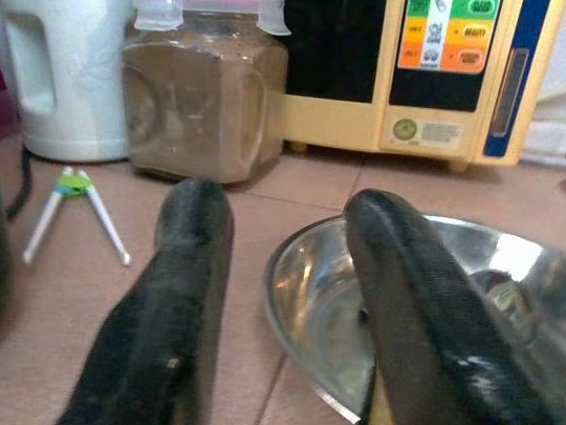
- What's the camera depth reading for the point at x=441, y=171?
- I'd say 16.5in.
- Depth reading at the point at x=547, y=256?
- About 8.8in from the camera.
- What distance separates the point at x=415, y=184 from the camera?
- Approximately 15.2in.
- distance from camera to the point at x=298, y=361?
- It's 5.8in away.
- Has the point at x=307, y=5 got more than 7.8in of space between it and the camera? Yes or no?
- Yes.
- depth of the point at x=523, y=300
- 8.5in, roughly.
